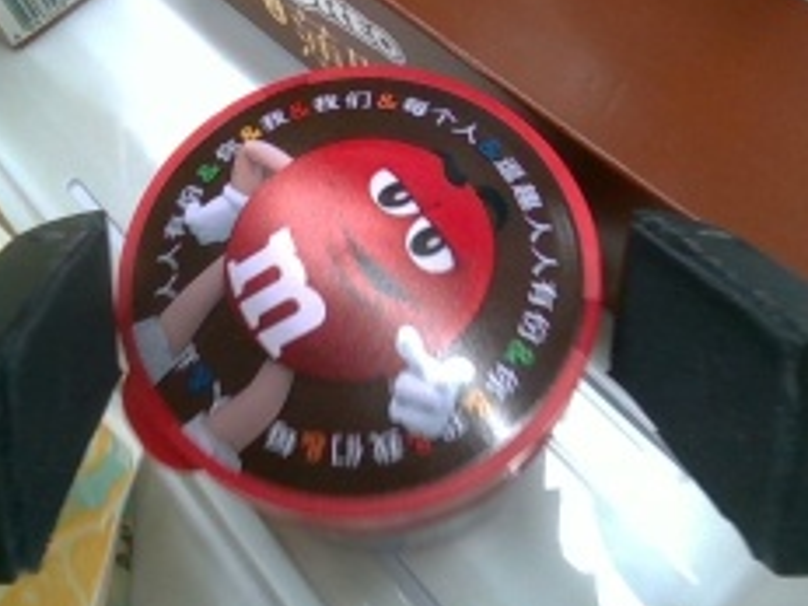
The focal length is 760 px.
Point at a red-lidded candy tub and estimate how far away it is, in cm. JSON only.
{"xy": [355, 281], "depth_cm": 8.9}
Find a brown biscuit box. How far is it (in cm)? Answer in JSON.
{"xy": [634, 12], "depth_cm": 13.4}
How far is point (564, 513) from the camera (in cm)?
15.2
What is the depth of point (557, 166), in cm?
9.5
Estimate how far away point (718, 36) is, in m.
0.129
